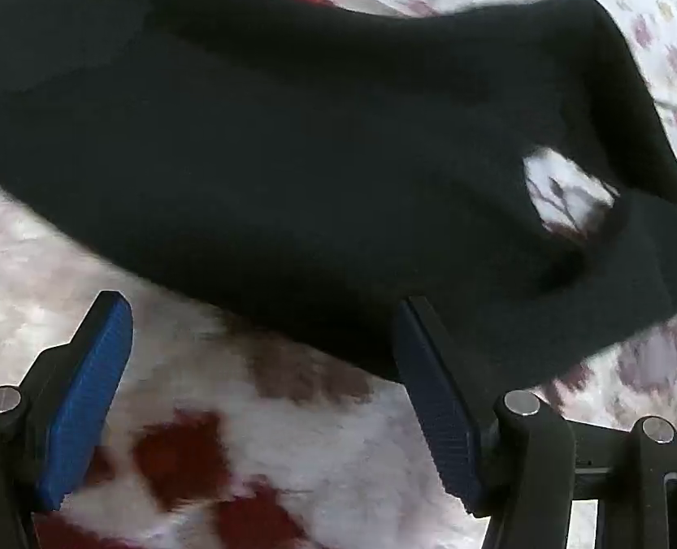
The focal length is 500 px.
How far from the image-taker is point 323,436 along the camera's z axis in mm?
154

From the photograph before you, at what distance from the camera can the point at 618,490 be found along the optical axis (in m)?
0.074

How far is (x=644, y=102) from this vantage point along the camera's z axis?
0.302m

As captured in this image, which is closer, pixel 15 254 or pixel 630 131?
pixel 15 254

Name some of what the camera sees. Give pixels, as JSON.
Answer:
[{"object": "black pants", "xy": [285, 157]}]

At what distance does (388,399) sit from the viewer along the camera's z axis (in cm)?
17.0

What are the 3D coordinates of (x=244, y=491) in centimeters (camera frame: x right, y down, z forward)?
(-2.5, 6.4, 13.5)

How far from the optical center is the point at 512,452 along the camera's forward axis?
78 mm

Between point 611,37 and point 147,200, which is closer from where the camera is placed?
point 147,200

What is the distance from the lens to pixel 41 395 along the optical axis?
7.5 cm

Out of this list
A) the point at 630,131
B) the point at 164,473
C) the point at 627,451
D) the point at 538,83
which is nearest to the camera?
the point at 627,451

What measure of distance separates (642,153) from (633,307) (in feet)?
0.627

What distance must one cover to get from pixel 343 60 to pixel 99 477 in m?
0.186

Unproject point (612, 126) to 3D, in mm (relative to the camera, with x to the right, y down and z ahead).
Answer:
(206, -98, 320)

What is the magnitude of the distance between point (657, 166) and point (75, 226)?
376 mm

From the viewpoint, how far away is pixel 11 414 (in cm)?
6.8

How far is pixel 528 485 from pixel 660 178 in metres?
0.347

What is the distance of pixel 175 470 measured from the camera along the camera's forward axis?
129 mm
